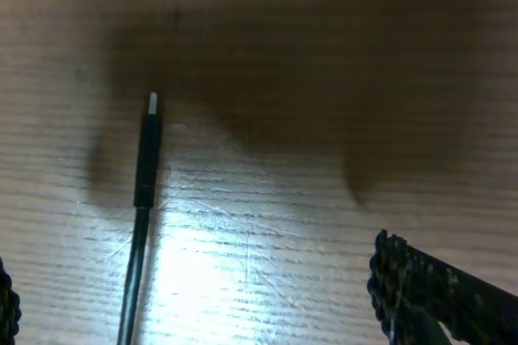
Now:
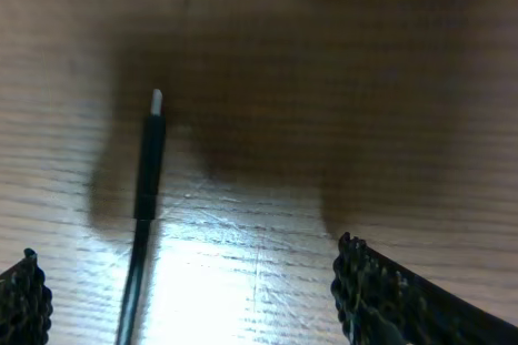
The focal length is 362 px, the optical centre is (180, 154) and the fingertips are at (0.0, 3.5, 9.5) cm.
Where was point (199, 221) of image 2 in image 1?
[193, 210]
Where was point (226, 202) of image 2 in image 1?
[217, 192]
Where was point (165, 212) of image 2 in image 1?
[163, 202]
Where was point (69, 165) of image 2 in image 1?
[77, 162]
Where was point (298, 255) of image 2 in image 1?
[284, 239]
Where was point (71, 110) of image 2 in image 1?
[78, 112]
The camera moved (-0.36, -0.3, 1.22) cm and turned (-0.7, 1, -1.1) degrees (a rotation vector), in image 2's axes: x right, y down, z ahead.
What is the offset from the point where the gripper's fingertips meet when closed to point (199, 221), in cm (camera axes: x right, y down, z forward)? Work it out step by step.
Same point in image 1: (193, 210)
Lens distortion: small
Corrected for the turn = (193, 210) rotated by (0.7, -1, 1.1) degrees = (186, 206)
Disparity in y = 206 − 221 = -15 px
Pixels from centre = 206 − 154 = 52 px
Depth = (focal length × move down − pixels from centre × move ahead) / disparity = (362 × (-0.3) − 52 × 1.22) / (-15) = (-108.6 − 63.44) / (-15) = -172.04 / (-15) = 11.5 cm
Right of the camera = (x − centre x) × depth / focal length = (199 − 180) × 11.5 / 362 = 0.6 cm
Down from the camera = (y − centre y) × depth / focal length = (221 − 154) × 11.5 / 362 = 2.1 cm
From the fingertips = (right, down, depth) − fingertips = (0.6, 2.1, 11.5) − (0.0, 3.5, 9.5) = (0.6, -1.4, 2.0) cm
Between the fingers? no
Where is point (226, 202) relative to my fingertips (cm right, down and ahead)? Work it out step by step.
Same point in image 1: (217, 192)
Lens distortion: small
Corrected for the turn = (217, 192) rotated by (0.7, -1, 1.1) degrees = (210, 188)
Disparity in x = 210 − 226 = -16 px
Pixels from centre = 210 − 180 = 30 px
Depth = (focal length × move right − pixels from centre × move ahead) / disparity = (362 × (-0.36) − 30 × 1.22) / (-16) = (-130.32 − 36.6) / (-16) = -166.92 / (-16) = 10.4 cm
Right of the camera = (x − centre x) × depth / focal length = (226 − 180) × 10.4 / 362 = 1.3 cm
Down from the camera = (y − centre y) × depth / focal length = (202 − 154) × 10.4 / 362 = 1.4 cm
From the fingertips = (right, down, depth) − fingertips = (1.3, 1.4, 10.4) − (0.0, 3.5, 9.5) = (1.3, -2.1, 0.9) cm
Between the fingers? no
